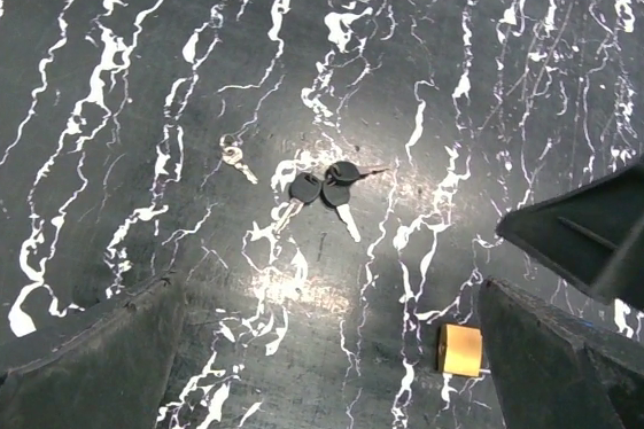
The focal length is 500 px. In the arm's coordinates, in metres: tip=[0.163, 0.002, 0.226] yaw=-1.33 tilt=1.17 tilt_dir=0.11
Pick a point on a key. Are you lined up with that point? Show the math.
Key: pixel (305, 187)
Going straight down, the gripper lands at: (242, 332)
Offset right in the picture ≈ 0.041 m
Offset up in the picture ≈ 0.110 m
Picture right, in the arm's axes = (cos(yaw), sin(yaw)) = (cos(-1.33), sin(-1.33)) = (0.238, -0.971)
Picture up, in the arm's axes = (-sin(yaw), cos(yaw)) = (0.971, 0.238)
Move = offset right · picture right + offset up · picture up = 0.041 · (0.238, -0.971) + 0.110 · (0.971, 0.238) = (0.117, -0.014) m
Goal = tip + move = (0.163, 0.002) + (0.117, -0.014) = (0.280, -0.012) m
Distance to move = √(0.117² + (-0.014)²) = 0.118 m
Lined up (within 0.02 m)? 0.118 ≥ 0.02, so no
